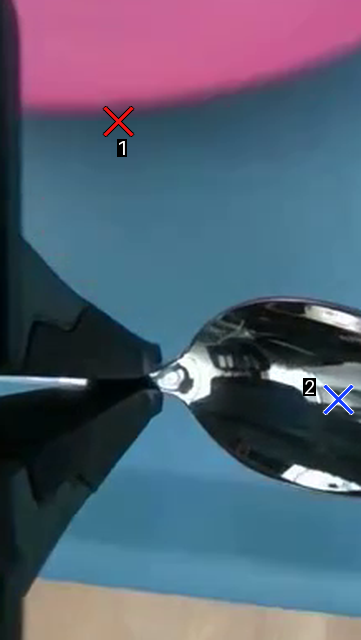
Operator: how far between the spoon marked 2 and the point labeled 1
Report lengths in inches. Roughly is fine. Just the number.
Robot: 4
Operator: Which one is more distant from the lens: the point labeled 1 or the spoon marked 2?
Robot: point labeled 1
